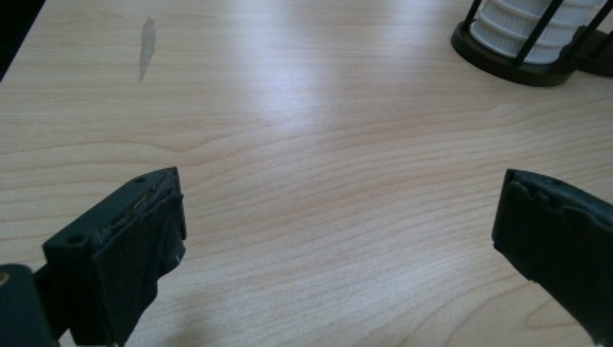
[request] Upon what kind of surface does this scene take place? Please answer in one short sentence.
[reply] The scene takes place on a light-coloured tabletop with a wood grain.
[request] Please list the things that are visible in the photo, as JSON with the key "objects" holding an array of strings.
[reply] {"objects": ["wood-grain tabletop", "left gripper finger", "right gripper finger", "white ribbed object within a black barred frame", "grey mark on the tabletop"]}
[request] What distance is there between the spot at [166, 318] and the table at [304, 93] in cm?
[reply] roughly 15.1 cm
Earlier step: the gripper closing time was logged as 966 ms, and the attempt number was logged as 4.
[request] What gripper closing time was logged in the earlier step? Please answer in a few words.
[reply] 966 ms
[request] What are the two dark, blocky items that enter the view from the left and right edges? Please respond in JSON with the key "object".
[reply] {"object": "gripper fingers"}
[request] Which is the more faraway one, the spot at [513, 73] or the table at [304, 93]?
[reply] the spot at [513, 73]
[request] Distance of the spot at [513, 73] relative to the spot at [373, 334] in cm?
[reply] roughly 24.9 cm
